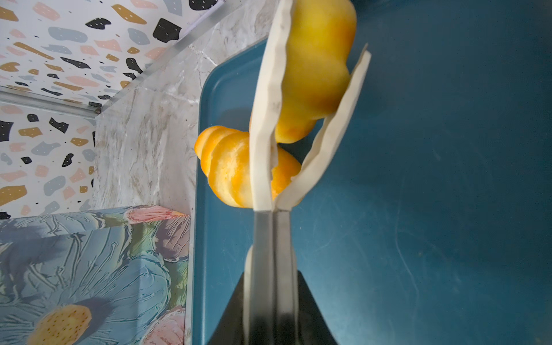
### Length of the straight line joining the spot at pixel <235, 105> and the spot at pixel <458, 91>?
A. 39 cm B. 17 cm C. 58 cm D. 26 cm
B.

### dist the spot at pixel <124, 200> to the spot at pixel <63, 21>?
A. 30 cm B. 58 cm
A.

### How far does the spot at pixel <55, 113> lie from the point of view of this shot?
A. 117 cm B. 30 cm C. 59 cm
C.

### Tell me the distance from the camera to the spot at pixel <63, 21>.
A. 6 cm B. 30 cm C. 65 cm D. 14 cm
B.

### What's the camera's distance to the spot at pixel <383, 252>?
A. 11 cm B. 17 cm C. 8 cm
A.

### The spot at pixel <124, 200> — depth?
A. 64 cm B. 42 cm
B.

